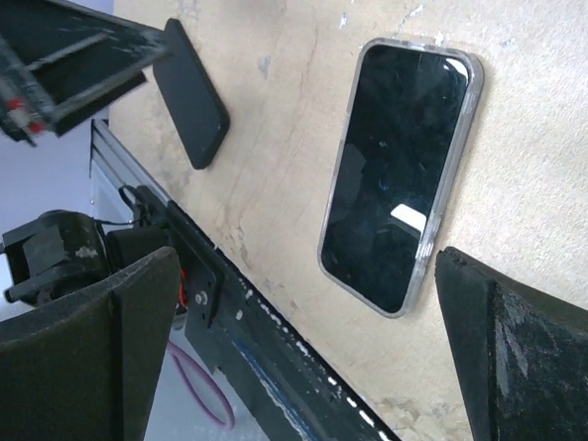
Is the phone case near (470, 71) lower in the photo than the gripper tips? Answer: No
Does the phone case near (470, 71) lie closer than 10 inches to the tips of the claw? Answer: Yes
